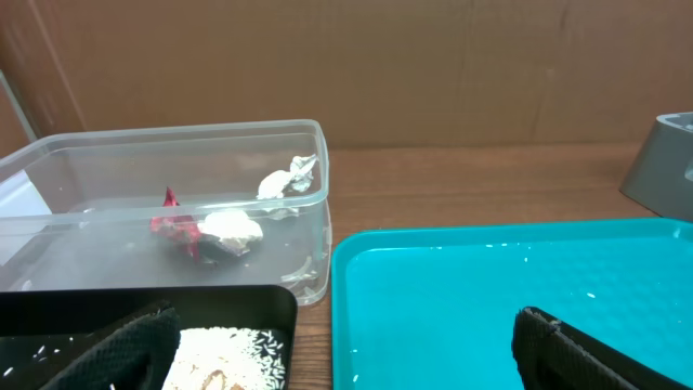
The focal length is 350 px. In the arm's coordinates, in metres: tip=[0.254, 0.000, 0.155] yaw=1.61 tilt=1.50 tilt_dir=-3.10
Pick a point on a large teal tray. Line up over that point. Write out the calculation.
Large teal tray: at (488, 293)
Spot straight below the gripper: below the picture
Error right in the picture ≈ 0.128 m
Error up in the picture ≈ 0.166 m
Picture right, in the arm's axes = (cos(yaw), sin(yaw)) = (cos(1.61), sin(1.61)) = (-0.039, 0.999)
Picture up, in the arm's axes = (-sin(yaw), cos(yaw)) = (-0.999, -0.039)
Move = error right × picture right + error up × picture up = 0.128 × (-0.039, 0.999) + 0.166 × (-0.999, -0.039) = (-0.171, 0.121) m
Target = tip + move = (0.254, 0.000) + (-0.171, 0.121) = (0.083, 0.121) m
Distance to move = √((-0.171)² + 0.121²) = 0.209 m
Lined up already (within 0.02 m)? 0.209 ≥ 0.02, so no
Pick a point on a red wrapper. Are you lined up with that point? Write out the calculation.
Red wrapper: at (173, 230)
Spot straight below the gripper: below the picture
Error right in the picture ≈ -0.135 m
Error up in the picture ≈ 0.157 m
Picture right, in the arm's axes = (cos(yaw), sin(yaw)) = (cos(1.61), sin(1.61)) = (-0.039, 0.999)
Picture up, in the arm's axes = (-sin(yaw), cos(yaw)) = (-0.999, -0.039)
Move = error right × picture right + error up × picture up = -0.135 × (-0.039, 0.999) + 0.157 × (-0.999, -0.039) = (-0.152, -0.141) m
Target = tip + move = (0.254, 0.000) + (-0.152, -0.141) = (0.102, -0.141) m
Distance to move = √((-0.152)² + (-0.141)²) = 0.207 m
Lined up (within 0.02 m)? 0.207 ≥ 0.02, so no
